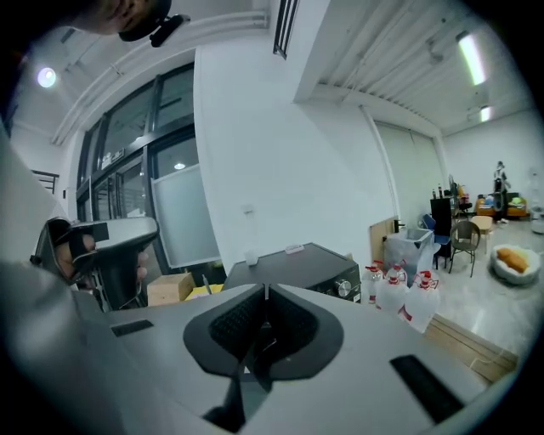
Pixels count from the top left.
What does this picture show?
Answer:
A fisheye view past a gripper shows a white-walled room with tall dark-framed windows, a dark box-like object, white containers with red tops, and chairs and other items in the background.
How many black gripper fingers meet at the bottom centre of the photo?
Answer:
Two
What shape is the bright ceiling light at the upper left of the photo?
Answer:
Round
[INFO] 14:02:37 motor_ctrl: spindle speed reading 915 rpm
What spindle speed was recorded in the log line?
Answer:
The recorded spindle speed was 915 rpm.
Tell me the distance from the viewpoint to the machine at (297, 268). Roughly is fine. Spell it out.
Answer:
Fifty-six centimetres
